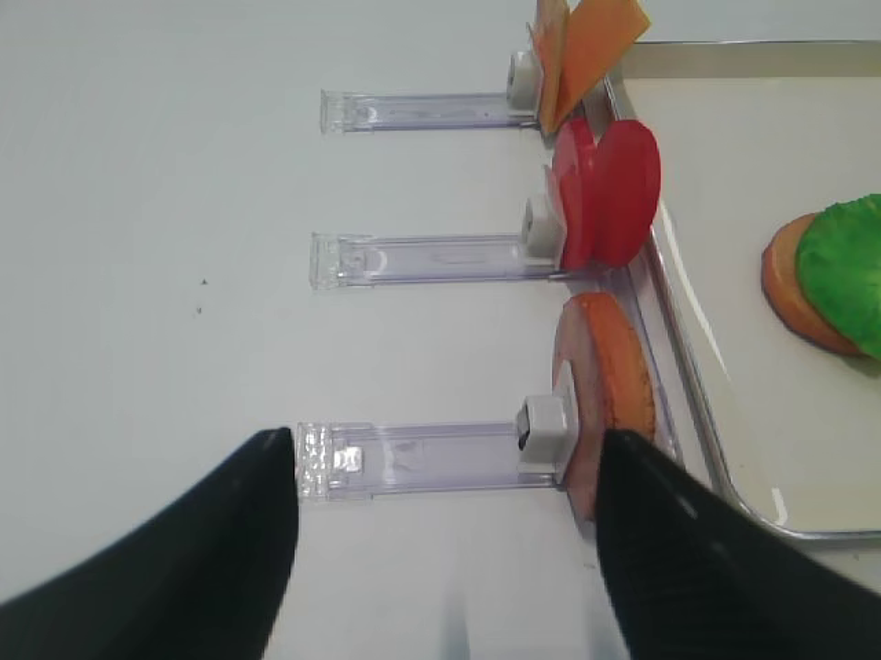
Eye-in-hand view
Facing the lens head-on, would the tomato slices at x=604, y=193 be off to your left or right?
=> left
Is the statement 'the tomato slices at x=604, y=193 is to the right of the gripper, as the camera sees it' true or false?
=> true
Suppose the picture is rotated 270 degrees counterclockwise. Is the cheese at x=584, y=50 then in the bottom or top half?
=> bottom
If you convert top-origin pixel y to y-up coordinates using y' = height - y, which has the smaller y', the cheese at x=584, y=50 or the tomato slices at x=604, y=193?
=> the tomato slices
